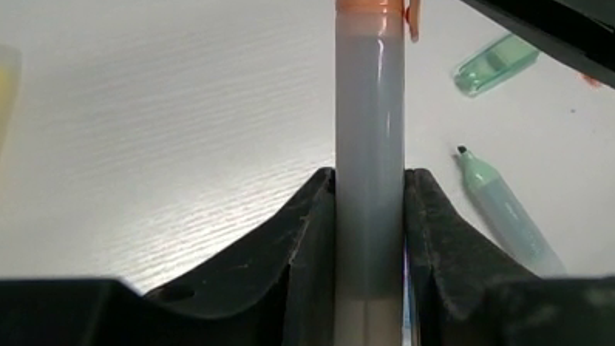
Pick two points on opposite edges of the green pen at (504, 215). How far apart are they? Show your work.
Actual span ~ 2.5 cm
Edge pixels: (489, 226), (521, 204)
Apparent span = sqrt((521 - 489)**2 + (226 - 204)**2) = 39 px
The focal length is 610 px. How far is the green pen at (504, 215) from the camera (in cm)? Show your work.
Depth = focal length * actual span / apparent span = 610 * 2.5 / 39 = 39.1 cm
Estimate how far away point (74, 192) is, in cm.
30.4
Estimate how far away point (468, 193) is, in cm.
38.7
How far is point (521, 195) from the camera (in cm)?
40.0
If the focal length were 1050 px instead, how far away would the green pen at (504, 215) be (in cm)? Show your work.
Depth = focal length * actual span / apparent span = 1050 * 2.5 / 39 = 67.3 cm
